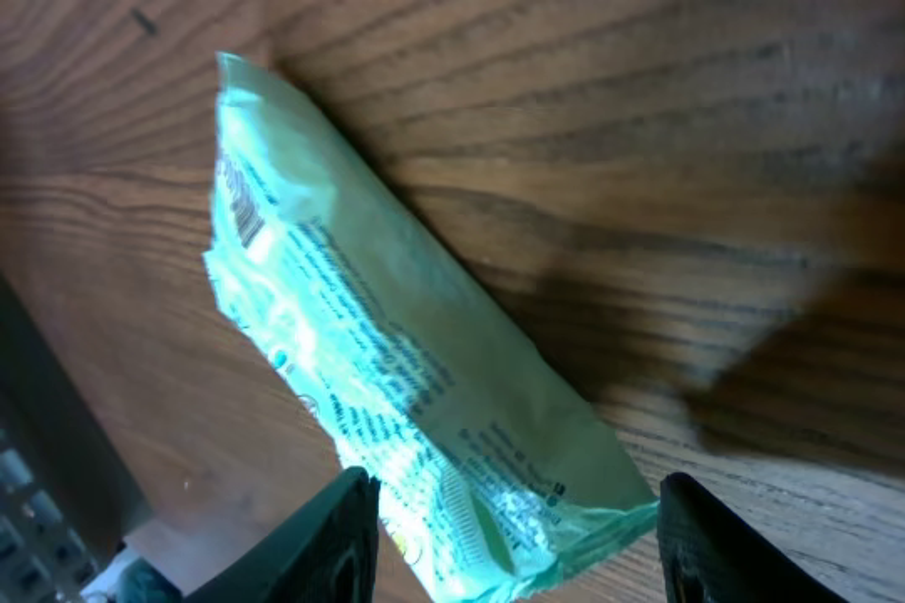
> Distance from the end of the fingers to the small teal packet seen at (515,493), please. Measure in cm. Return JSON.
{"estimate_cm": 0.4}
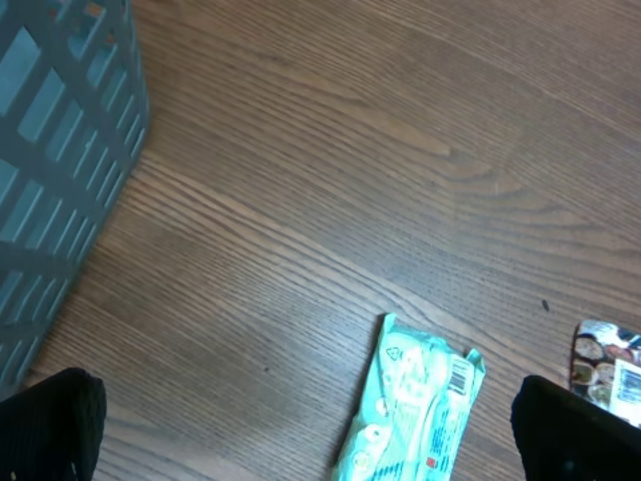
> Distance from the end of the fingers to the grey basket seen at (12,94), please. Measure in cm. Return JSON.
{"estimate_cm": 13.0}
